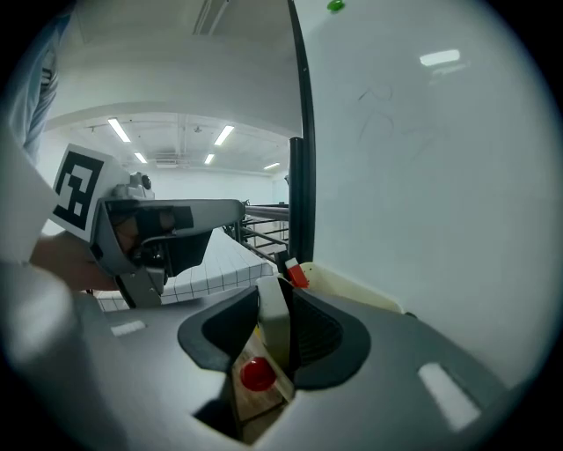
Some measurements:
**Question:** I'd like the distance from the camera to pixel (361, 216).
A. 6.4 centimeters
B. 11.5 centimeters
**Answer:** B

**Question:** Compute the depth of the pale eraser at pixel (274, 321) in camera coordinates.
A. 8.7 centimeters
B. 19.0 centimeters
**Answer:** A

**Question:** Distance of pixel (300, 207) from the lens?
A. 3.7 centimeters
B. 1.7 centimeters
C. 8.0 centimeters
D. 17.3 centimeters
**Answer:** D

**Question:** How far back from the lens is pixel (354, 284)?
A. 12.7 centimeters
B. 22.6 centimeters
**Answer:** A

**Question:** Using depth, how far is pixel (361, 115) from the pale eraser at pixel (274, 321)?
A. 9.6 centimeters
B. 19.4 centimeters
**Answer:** B

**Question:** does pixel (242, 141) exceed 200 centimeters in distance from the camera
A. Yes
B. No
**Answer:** A

